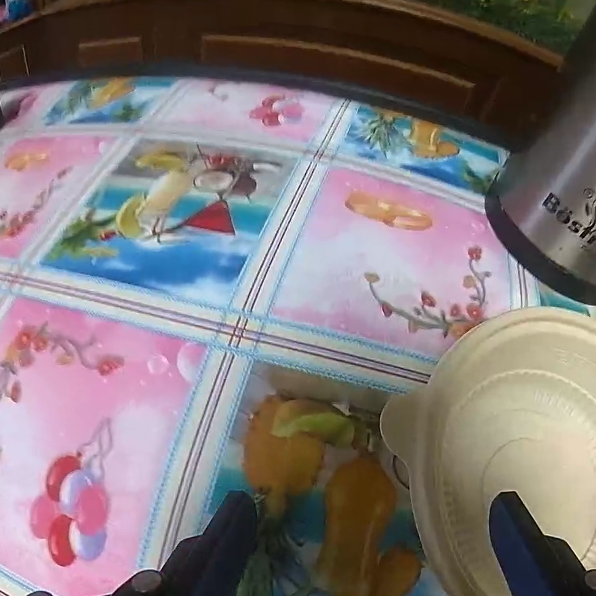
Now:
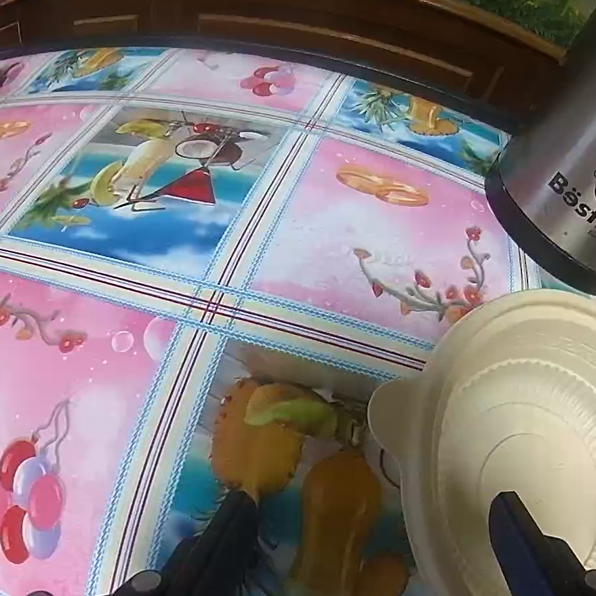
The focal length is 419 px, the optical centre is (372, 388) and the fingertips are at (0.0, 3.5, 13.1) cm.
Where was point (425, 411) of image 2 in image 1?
[429, 422]
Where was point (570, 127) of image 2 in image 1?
[561, 149]
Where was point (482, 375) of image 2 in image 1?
[483, 387]
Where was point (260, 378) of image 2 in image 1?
[284, 394]
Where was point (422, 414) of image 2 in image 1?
[426, 425]
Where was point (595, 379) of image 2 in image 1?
[590, 387]
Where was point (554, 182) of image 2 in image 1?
[547, 201]
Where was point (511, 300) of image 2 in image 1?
[509, 316]
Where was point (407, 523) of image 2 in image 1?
[417, 521]
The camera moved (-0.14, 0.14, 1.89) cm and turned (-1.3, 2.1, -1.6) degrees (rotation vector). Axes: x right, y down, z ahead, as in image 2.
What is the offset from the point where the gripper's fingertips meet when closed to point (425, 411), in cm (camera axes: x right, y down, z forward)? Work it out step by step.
Match in image 1: (429, 422)
Lens distortion: small
With the camera's turn undone = (429, 422) rotated by (1.3, -2.1, 1.6) degrees = (413, 414)
Shift in x = 413 - 425 = -12 px
Pixels from centre = 413 - 372 = 41 px
Depth = (focal length · move right - pixels from centre · move ahead) / shift = (419 · (-0.14) - 41 · 1.89) / (-12) = (-58.66 - 77.49) / (-12) = -136.15 / (-12) = 11.3 cm
Right of the camera = (x - centre x) · depth / focal length = (425 - 372) · 11.3 / 419 = 1.4 cm
Down from the camera = (y - centre y) · depth / focal length = (411 - 388) · 11.3 / 419 = 0.6 cm
Offset = (right, down, depth) - fingertips = (1.4, 0.6, 11.3) - (0.0, 3.5, 13.1) = (1.4, -2.9, -1.8) cm
Between the fingers? no
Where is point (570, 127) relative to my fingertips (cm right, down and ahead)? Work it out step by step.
Match in image 1: (561, 149)
Lens distortion: too large to triangulate
Estimated depth ≈ 16.1 cm
Right of the camera ≈ 9.8 cm
Down from the camera ≈ -13.0 cm
Offset = (right, down, depth) - fingertips = (9.8, -13.0, 16.1) - (0.0, 3.5, 13.1) = (9.8, -16.5, 3.0) cm
Between the fingers? no
